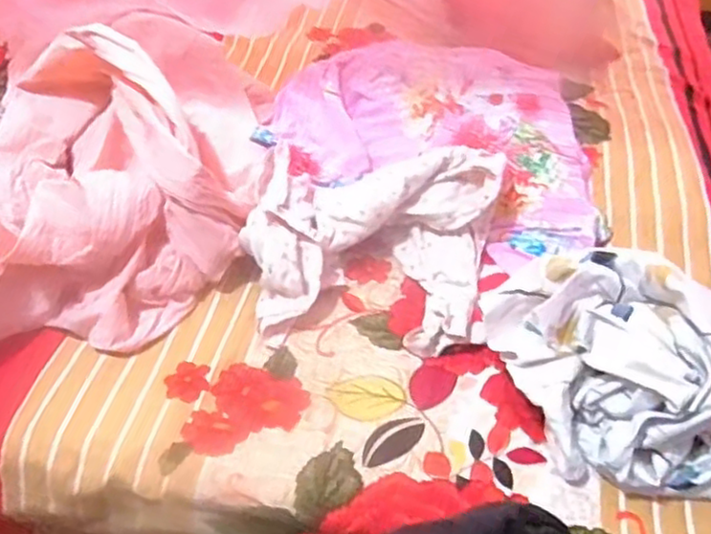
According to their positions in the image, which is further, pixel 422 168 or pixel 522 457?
pixel 422 168

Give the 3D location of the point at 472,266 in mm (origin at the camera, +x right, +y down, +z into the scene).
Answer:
(111, 0, 642)

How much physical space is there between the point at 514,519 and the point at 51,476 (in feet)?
1.233

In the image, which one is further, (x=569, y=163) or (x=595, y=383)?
(x=569, y=163)

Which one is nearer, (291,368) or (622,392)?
(622,392)

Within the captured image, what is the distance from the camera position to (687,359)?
0.518 m

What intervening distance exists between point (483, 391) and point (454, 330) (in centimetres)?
5.9

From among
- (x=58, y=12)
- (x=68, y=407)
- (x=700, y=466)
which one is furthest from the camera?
(x=58, y=12)

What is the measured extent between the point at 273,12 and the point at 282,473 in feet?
2.313

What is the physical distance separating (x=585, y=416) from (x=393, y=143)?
0.370m

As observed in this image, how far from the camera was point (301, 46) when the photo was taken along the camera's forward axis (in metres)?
0.942

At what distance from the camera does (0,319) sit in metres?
0.602

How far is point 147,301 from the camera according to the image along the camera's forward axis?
632mm

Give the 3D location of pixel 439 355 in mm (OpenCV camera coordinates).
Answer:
(77, 81, 613)

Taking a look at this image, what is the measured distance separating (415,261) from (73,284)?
1.077 feet

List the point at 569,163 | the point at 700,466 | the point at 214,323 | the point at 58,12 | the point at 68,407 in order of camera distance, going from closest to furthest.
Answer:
the point at 700,466
the point at 68,407
the point at 214,323
the point at 569,163
the point at 58,12

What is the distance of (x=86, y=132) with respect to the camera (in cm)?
74.4

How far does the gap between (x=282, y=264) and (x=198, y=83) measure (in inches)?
11.74

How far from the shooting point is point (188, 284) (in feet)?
2.122

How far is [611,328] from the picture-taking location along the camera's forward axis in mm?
551

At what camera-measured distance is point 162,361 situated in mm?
610

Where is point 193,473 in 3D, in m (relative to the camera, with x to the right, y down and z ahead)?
(-0.131, 0.167, 0.545)

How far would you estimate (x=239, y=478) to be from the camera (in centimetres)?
53.9
